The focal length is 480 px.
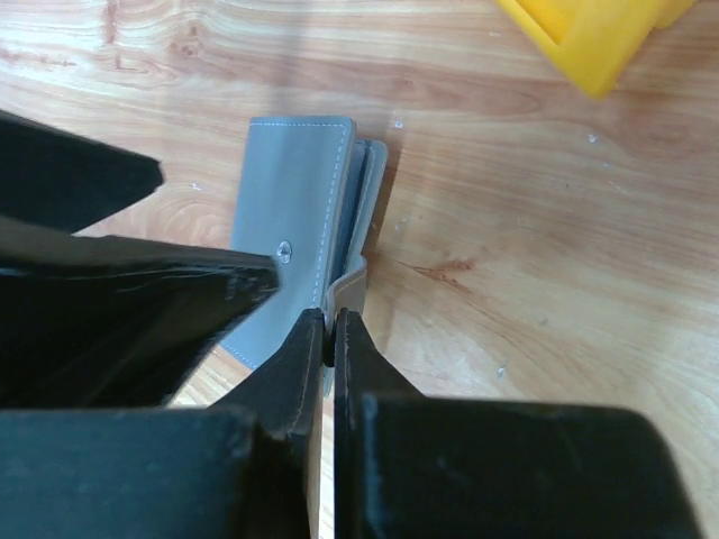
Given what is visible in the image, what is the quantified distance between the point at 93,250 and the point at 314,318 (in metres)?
0.059

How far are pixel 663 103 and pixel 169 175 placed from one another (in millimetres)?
236

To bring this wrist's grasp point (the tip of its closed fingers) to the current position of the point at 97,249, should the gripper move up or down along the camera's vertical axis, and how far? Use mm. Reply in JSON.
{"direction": "up", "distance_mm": 21}

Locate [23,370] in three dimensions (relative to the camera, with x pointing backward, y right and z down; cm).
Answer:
(-9.4, -6.9, 2.1)

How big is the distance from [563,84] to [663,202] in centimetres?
4.7

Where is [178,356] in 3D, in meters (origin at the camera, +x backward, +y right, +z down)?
(-0.130, -0.050, 0.024)

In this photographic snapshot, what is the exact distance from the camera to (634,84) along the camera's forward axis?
5.72 inches

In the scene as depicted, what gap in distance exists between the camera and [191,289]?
0.122 meters

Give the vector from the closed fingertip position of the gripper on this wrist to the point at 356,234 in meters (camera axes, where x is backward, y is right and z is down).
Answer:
(-0.035, 0.015, -0.031)

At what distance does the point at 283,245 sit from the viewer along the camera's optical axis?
19.0 cm

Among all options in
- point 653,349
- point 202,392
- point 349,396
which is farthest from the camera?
point 202,392

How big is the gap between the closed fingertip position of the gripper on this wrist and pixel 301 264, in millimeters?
40

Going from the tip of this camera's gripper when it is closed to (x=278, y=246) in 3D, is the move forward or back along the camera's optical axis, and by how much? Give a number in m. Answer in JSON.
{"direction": "forward", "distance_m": 0.044}

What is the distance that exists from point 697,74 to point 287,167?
13.3 cm

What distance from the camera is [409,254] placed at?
187mm

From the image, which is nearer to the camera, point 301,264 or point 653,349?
point 653,349

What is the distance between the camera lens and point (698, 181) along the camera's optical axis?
138mm

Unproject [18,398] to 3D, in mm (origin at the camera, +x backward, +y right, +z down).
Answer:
(-96, -71, 27)

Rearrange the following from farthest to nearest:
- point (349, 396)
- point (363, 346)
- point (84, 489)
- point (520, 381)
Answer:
point (520, 381) > point (363, 346) > point (349, 396) > point (84, 489)

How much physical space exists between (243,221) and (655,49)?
0.157 metres

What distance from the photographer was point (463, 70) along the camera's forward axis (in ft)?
0.569

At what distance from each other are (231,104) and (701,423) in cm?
22.8

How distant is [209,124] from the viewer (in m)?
0.251

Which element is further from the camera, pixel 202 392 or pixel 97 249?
pixel 202 392

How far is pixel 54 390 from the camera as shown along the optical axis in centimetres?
10.1

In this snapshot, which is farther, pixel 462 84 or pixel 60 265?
pixel 462 84

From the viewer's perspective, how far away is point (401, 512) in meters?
0.030
